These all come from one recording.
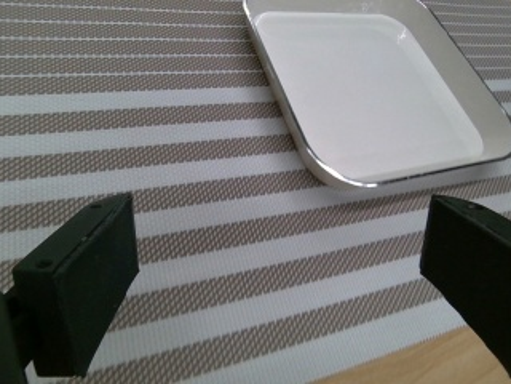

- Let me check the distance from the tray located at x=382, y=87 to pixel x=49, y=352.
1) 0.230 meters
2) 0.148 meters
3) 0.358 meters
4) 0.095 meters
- 1
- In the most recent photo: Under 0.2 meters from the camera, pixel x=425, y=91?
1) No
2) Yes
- 1
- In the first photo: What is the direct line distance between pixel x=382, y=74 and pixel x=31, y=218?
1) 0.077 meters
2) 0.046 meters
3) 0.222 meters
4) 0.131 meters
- 3
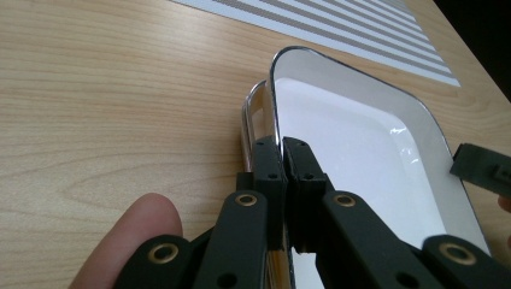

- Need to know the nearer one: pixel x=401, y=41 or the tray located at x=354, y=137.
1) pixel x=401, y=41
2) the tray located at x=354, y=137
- 2
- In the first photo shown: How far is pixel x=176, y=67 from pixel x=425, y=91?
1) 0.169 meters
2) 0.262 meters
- 1
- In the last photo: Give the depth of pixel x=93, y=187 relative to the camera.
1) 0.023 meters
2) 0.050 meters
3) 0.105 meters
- 3
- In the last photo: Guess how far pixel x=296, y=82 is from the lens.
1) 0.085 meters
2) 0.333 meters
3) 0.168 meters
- 3
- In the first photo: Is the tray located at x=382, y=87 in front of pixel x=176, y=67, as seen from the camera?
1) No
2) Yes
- 1
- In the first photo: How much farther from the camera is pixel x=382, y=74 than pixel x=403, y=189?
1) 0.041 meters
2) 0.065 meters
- 1
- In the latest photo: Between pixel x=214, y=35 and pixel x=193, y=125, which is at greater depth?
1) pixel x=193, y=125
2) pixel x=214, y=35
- 2
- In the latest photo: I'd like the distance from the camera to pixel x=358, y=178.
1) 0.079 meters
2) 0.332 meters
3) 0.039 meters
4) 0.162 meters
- 4
